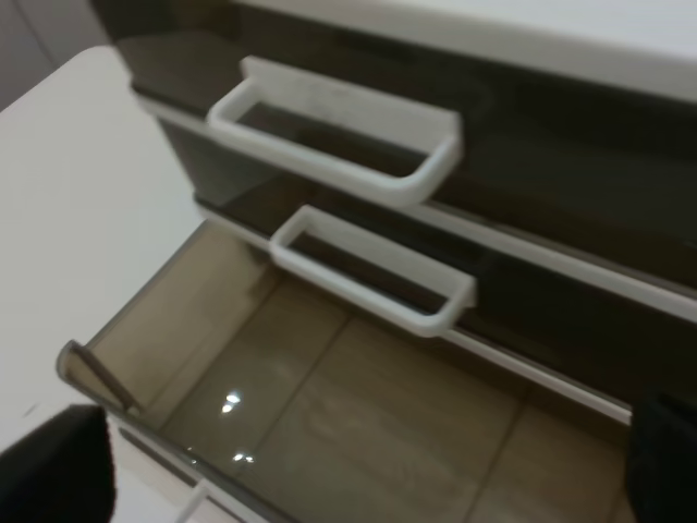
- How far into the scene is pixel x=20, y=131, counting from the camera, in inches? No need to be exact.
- Around 25 inches.
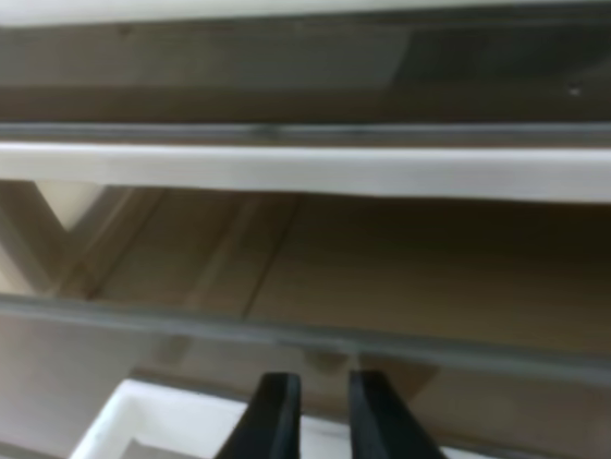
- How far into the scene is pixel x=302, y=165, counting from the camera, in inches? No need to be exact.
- Around 6 inches.
